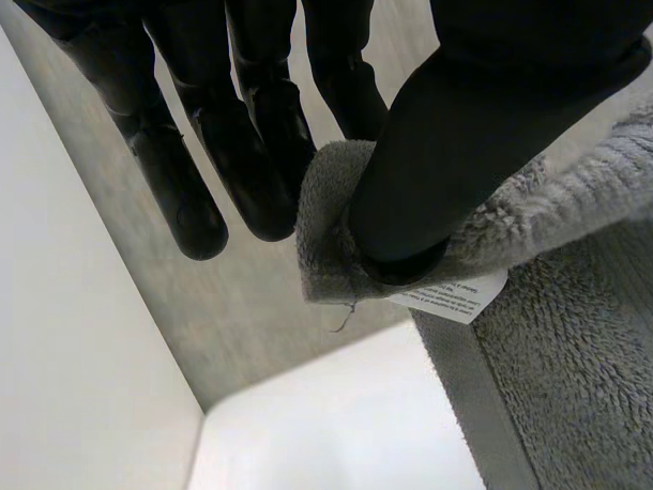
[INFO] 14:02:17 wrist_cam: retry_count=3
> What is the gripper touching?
A grey towel.
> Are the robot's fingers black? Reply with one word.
Yes
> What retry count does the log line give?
3 retries
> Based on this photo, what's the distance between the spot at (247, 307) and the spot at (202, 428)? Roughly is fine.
214 millimeters
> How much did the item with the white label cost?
The photo doesn't show what it cost, so I can't tell.
